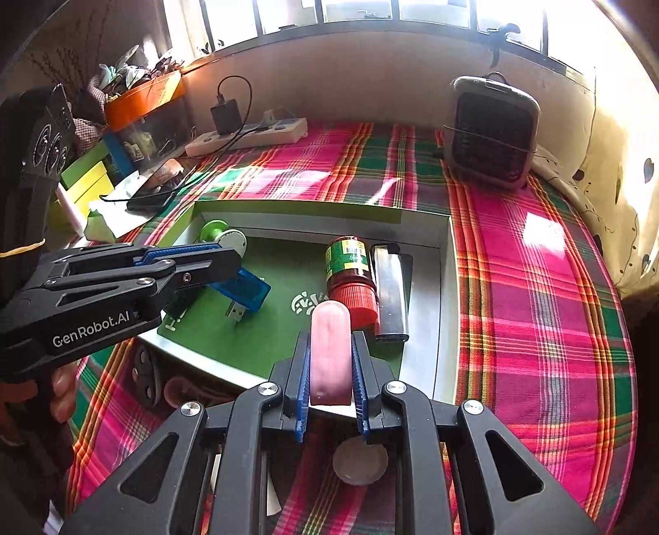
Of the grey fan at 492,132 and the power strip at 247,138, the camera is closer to the grey fan.
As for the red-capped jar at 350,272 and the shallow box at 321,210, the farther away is the shallow box.
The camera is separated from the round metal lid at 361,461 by 99 millimetres.
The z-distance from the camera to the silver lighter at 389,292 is 165 millimetres.
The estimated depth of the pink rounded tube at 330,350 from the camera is 106 millimetres.
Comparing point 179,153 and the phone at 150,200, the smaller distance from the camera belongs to the phone at 150,200.
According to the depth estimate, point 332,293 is 155 millimetres from the camera.
